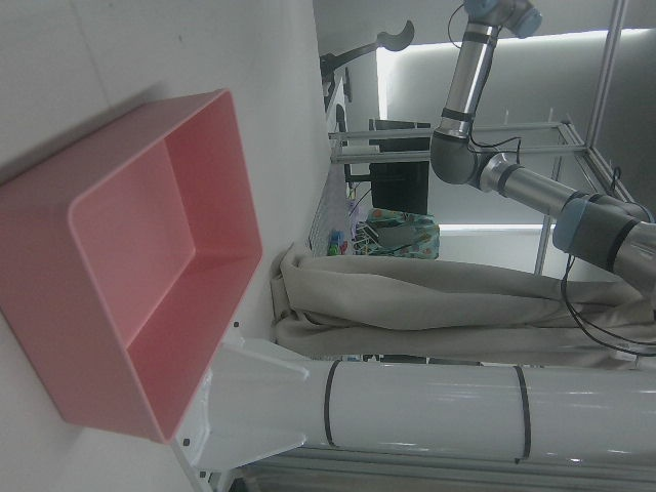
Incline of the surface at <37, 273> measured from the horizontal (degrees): 85°
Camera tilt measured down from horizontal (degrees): 10°
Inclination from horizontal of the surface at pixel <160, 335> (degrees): 88°
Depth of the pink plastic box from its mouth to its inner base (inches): 3.9 inches
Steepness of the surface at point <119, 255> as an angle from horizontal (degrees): 1°
